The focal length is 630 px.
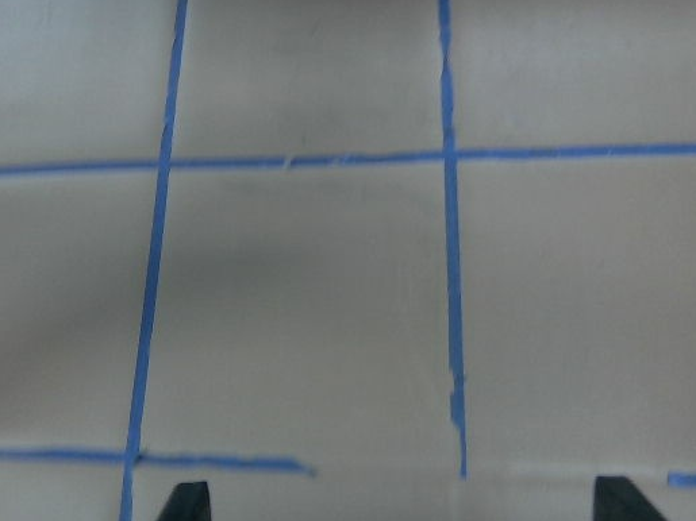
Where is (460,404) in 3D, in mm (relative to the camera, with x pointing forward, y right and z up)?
(444, 80, -103)

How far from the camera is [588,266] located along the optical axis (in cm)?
46.1

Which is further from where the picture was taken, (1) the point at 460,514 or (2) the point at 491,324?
(2) the point at 491,324

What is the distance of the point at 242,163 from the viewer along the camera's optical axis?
0.507 m

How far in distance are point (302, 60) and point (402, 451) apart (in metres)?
0.324

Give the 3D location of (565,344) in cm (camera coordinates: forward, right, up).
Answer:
(44.8, 15.6, -6.1)

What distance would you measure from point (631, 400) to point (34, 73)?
55.2 centimetres

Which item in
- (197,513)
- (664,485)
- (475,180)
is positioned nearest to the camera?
(197,513)

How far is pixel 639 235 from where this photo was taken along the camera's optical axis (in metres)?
0.463

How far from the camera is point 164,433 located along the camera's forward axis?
0.458 meters

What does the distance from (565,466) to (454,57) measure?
326 millimetres

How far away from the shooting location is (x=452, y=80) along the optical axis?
0.508 m

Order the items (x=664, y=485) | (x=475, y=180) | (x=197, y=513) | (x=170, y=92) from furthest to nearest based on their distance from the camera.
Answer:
(x=170, y=92), (x=475, y=180), (x=664, y=485), (x=197, y=513)

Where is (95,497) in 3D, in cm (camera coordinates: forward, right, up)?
(45.2, -18.3, -17.2)

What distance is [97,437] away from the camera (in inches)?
18.20

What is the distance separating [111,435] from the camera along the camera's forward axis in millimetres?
462

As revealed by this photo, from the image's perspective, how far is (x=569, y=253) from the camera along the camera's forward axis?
46.5 cm

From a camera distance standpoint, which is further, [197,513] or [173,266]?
[173,266]

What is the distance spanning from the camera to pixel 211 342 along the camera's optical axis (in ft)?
1.550

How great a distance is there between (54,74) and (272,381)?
332 millimetres

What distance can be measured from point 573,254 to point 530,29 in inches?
7.61

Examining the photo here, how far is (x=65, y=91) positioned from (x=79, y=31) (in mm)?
59

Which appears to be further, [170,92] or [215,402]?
[170,92]
